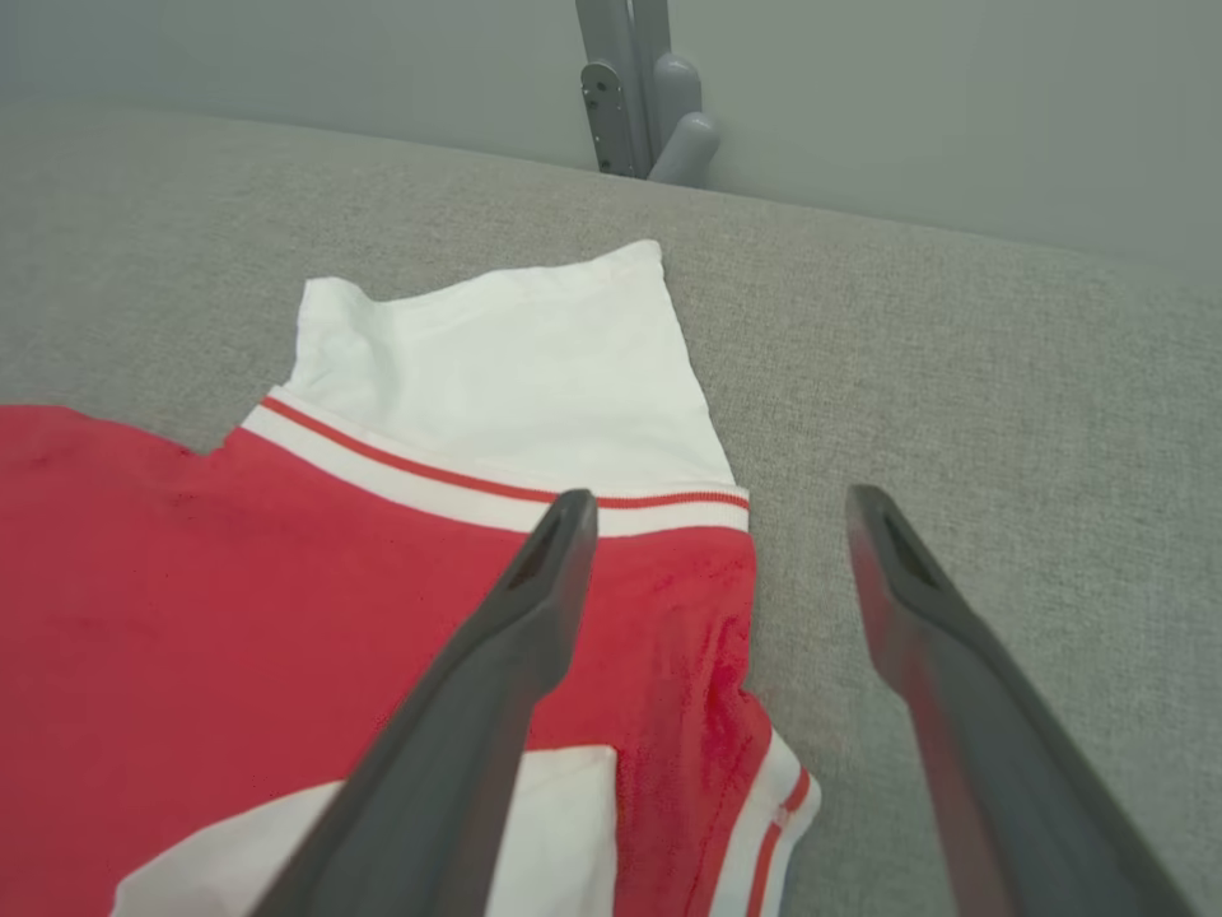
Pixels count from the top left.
How long is the white inner fabric at (519, 371) in actual size?
[A] 177 mm
[B] 61 mm
[C] 125 mm
[D] 87 mm
[C]
What distance separates the white inner fabric at (519, 371) from the camera?
[A] 111 mm
[B] 58 mm
[C] 213 mm
[D] 30 mm
[C]
Guess how far the garment at (173, 613) is from the lens.
[A] 176 mm
[B] 103 mm
[C] 302 mm
[A]
